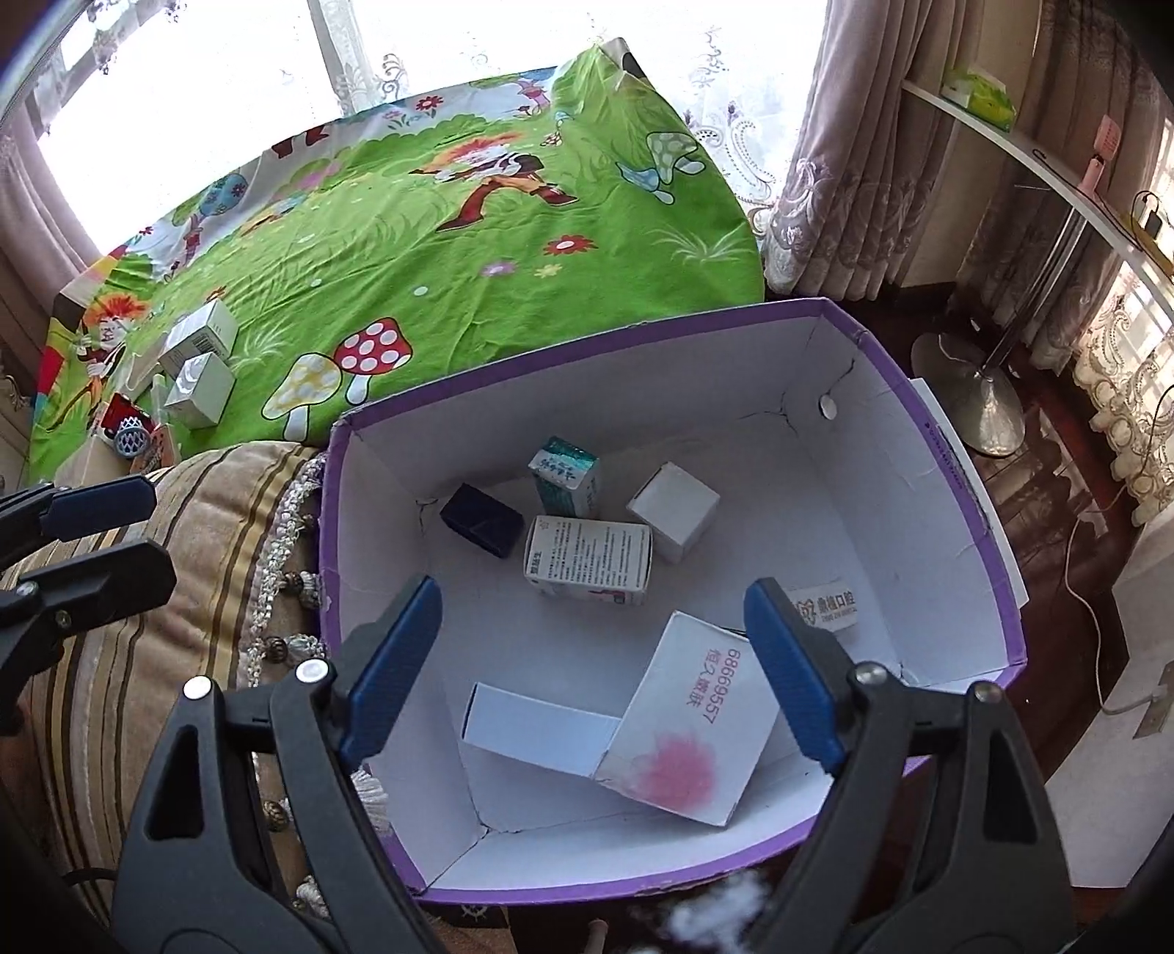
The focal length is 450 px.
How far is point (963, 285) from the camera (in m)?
1.038
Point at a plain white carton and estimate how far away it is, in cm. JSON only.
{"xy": [535, 726], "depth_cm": 20.1}
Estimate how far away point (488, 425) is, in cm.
25.5
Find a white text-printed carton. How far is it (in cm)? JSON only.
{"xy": [587, 561], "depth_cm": 24.5}
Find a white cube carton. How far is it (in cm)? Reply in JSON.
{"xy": [671, 511], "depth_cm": 25.5}
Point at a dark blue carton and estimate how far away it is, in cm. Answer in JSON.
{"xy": [485, 518], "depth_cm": 28.2}
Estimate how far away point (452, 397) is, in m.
0.230
